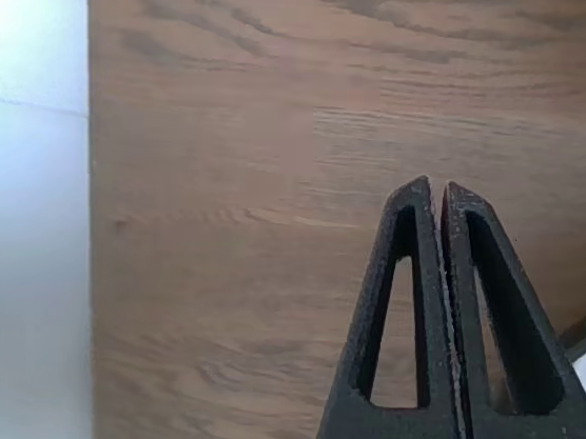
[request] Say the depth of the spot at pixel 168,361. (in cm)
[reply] 84.0 cm
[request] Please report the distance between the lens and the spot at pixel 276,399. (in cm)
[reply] 81.7 cm
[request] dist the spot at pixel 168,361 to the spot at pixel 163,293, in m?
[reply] 0.083 m
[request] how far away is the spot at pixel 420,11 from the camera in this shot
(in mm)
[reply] 759 mm
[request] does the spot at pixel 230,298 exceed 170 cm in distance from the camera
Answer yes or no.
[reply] no
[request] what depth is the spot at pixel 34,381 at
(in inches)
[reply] 29.0 in
